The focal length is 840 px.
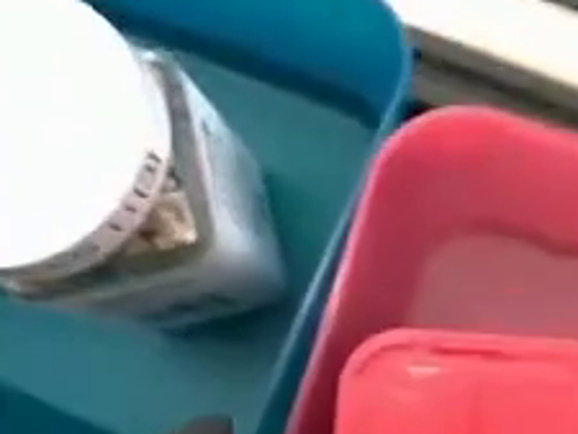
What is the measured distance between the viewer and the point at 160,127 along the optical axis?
14.5cm

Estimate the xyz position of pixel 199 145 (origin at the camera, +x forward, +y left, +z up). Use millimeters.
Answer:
(169, 17, 14)

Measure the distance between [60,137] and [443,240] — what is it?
121 millimetres

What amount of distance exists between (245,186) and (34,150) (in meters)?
0.075

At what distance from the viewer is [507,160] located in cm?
17.9

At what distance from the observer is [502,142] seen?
6.70 inches

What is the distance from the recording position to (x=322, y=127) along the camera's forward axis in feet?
0.800

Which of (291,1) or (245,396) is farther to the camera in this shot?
(245,396)

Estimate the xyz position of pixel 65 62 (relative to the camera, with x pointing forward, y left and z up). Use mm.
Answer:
(144, 35, 24)

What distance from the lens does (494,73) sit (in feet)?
0.757

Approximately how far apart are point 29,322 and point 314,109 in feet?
0.340

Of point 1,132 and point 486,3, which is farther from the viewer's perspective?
point 486,3

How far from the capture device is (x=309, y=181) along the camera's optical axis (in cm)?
24.1

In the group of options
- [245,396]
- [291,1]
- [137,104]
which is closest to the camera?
[137,104]

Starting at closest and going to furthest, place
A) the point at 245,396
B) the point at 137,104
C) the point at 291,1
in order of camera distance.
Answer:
1. the point at 137,104
2. the point at 291,1
3. the point at 245,396

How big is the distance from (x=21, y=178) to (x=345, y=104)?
0.388 ft

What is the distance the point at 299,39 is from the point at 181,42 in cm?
4.7

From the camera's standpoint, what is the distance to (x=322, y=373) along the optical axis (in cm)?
16.9

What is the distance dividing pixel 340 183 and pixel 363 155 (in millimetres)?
10

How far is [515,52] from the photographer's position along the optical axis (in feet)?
0.746

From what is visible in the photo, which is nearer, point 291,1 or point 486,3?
point 291,1

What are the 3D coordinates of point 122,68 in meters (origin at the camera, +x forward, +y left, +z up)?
(0.142, 0.026, 0.023)

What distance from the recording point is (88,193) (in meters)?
0.139
